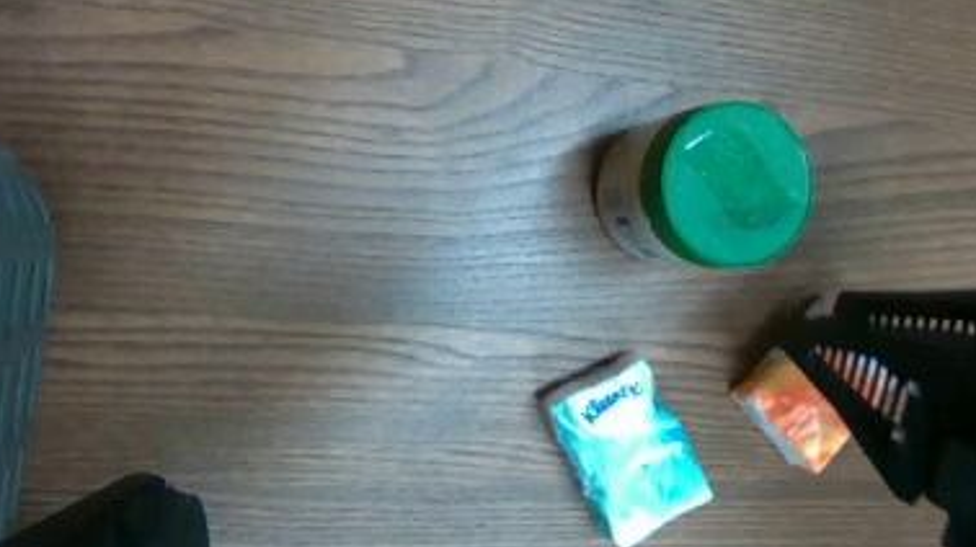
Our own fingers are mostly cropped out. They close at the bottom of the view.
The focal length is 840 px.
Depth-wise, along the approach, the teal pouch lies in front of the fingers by 220 millimeters.
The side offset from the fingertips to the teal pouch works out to 18 millimeters to the right.
